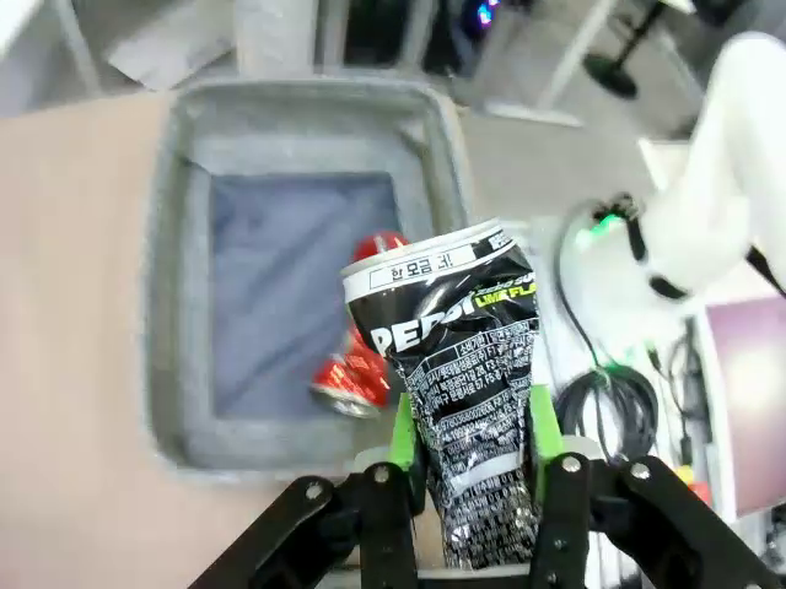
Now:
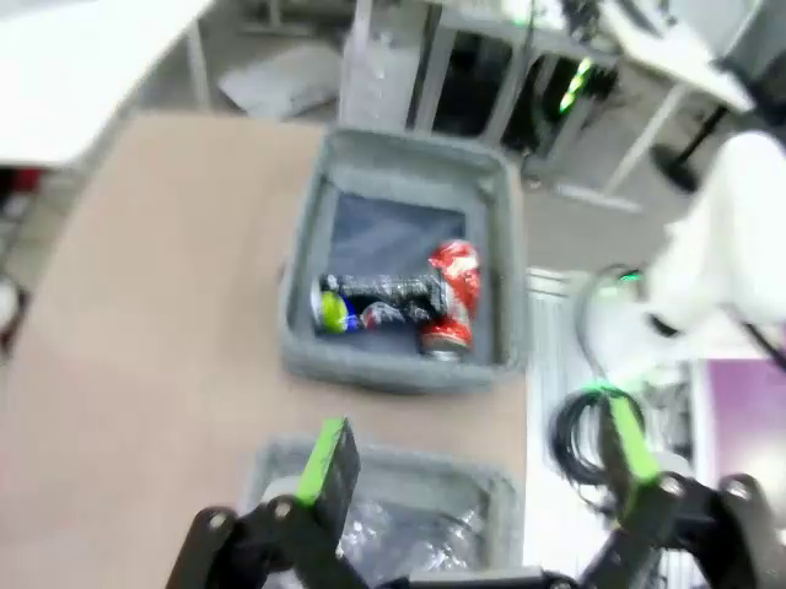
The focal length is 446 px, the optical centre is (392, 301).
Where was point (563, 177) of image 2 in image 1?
[492, 96]
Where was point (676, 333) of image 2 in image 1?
[684, 295]
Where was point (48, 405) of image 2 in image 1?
out of view
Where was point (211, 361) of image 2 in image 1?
[87, 462]
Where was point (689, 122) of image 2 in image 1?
[620, 28]
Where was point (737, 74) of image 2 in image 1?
out of view
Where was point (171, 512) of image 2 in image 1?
out of view
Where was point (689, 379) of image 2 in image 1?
[692, 332]
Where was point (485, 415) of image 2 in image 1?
hidden
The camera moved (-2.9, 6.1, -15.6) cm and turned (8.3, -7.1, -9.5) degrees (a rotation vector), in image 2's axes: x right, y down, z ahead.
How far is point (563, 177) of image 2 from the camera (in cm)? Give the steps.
Same point in image 1: (492, 96)
Lens distortion: too large to triangulate
Estimated depth ≈ 185.0 cm
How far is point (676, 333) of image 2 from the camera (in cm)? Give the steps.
Same point in image 1: (684, 295)
Lens distortion: too large to triangulate
Estimated depth ≈ 50.6 cm
